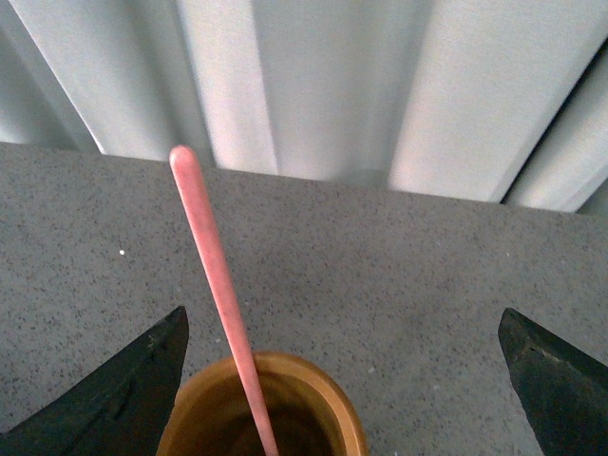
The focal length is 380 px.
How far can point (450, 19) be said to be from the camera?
0.800 ft

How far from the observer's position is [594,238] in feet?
1.144

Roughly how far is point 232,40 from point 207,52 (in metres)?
0.034

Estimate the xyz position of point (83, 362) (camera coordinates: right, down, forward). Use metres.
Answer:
(-0.167, 0.098, 0.282)

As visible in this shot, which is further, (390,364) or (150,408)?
(390,364)

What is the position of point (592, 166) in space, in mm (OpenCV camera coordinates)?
(245, -56, 319)

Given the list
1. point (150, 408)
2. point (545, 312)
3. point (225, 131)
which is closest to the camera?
point (150, 408)

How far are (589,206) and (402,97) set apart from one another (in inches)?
9.16

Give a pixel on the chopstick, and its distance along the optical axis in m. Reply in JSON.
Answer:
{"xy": [217, 275], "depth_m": 0.127}

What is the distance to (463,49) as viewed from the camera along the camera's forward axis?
10.10 inches

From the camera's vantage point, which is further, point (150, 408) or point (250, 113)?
point (250, 113)

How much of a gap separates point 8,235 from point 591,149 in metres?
0.516

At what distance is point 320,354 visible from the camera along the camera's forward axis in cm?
28.6

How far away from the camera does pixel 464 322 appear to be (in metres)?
0.302

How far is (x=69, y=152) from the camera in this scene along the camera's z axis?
16.18 inches

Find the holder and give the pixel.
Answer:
[309, 416]

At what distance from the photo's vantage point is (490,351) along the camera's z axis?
288mm

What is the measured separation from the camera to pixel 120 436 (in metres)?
0.070

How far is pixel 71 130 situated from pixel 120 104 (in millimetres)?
154
